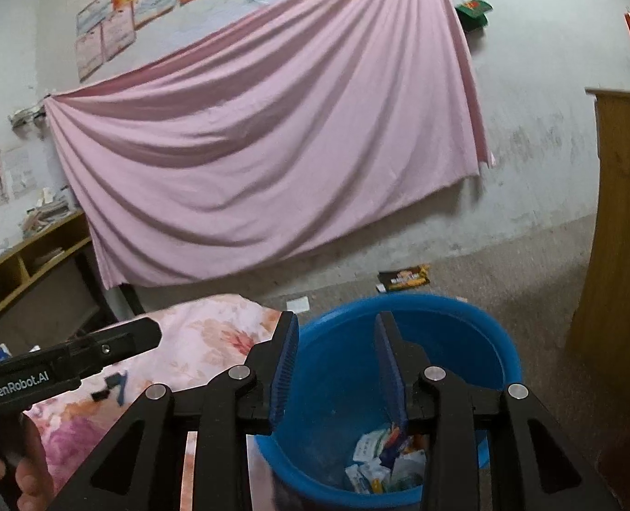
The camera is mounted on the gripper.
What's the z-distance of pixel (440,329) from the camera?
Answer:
31.1 cm
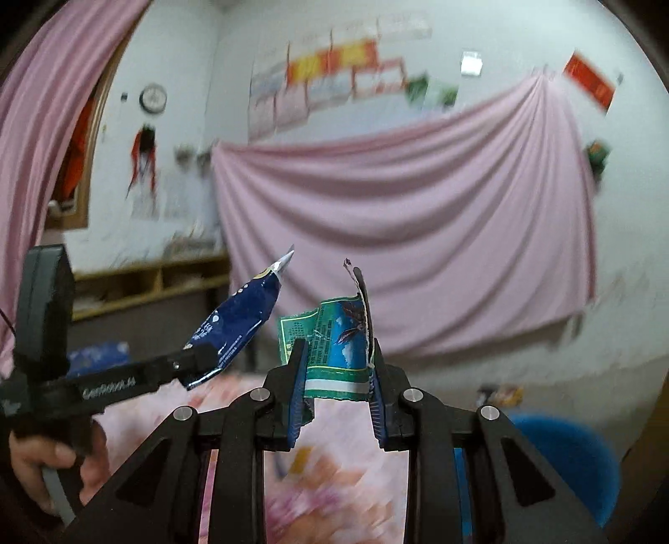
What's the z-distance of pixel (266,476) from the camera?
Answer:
19.5 cm
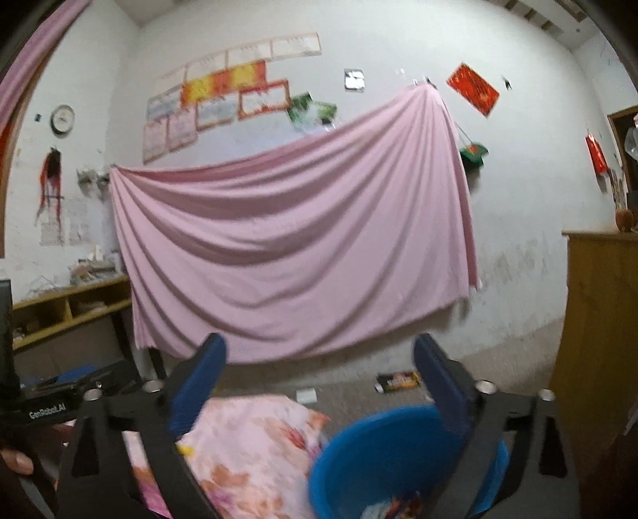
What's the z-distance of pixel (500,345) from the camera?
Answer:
110.5 cm
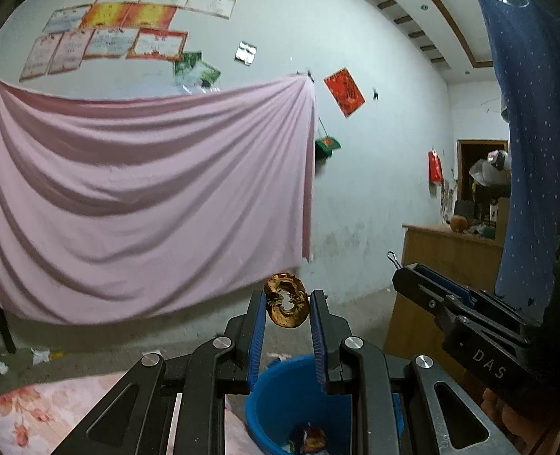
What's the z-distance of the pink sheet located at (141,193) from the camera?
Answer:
84.3 cm
